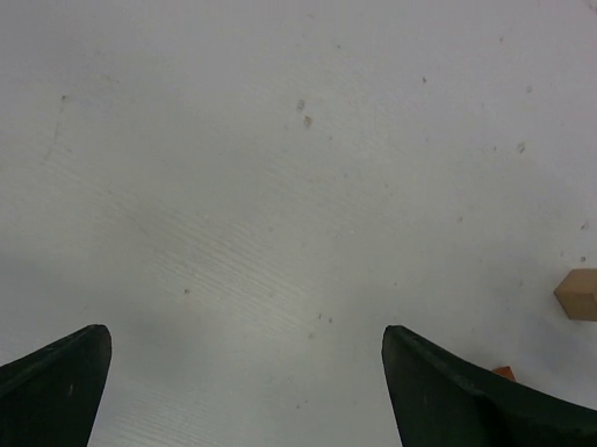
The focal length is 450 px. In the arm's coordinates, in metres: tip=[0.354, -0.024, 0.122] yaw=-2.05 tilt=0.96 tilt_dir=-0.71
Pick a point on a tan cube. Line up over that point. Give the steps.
Tan cube: pixel (588, 293)
Spot straight below the gripper: (184, 339)
Error right in the picture ~ 0.297 m
Error up in the picture ~ 0.033 m
Picture right, in the arm's axes = (cos(yaw), sin(yaw)) = (cos(-2.05), sin(-2.05)) = (-0.461, -0.887)
Picture up, in the arm's axes = (-sin(yaw), cos(yaw)) = (0.887, -0.461)
Move = error right * picture right + error up * picture up = 0.297 * (-0.461, -0.887) + 0.033 * (0.887, -0.461) = (-0.108, -0.279) m
New position = tip + move = (0.354, -0.024) + (-0.108, -0.279) = (0.246, -0.303) m
Length of the move = sqrt((-0.108)**2 + (-0.279)**2) = 0.299 m
Lined up before moving (within 0.02 m)? 0.299 >= 0.02, so no
